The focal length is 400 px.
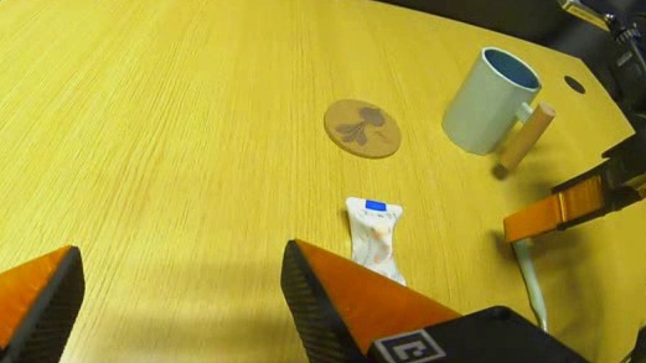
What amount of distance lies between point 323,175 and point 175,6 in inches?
13.78

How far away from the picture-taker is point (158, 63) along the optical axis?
1.295ft

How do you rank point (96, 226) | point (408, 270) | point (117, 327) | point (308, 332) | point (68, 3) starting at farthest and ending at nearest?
point (68, 3) → point (408, 270) → point (96, 226) → point (117, 327) → point (308, 332)

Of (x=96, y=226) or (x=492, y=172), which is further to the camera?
(x=492, y=172)

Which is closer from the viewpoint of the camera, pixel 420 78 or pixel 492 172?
pixel 492 172

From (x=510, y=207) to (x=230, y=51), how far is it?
0.39m

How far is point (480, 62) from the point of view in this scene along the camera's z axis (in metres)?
0.37

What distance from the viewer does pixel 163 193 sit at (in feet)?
1.00

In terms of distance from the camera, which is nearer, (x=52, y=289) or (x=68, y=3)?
(x=52, y=289)

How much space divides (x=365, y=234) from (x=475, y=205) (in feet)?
0.50

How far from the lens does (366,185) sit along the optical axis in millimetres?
372

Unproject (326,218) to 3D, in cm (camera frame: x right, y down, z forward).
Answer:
(0.4, 3.6, 34.1)

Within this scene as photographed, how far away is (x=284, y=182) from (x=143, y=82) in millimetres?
194

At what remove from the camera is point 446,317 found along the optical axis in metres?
0.11

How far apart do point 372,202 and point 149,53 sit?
31.1 centimetres

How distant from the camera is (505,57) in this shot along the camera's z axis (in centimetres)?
39.4

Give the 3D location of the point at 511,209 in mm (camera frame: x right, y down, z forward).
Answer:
(213, 49, 410)

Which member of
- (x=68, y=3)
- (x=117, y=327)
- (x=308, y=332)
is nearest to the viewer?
(x=308, y=332)

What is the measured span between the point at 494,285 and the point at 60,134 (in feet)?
1.42

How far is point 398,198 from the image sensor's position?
0.37 m

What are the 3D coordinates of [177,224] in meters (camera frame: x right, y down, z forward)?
(-0.108, 0.041, 0.293)

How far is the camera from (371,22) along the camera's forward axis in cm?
57.9

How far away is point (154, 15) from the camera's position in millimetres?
447
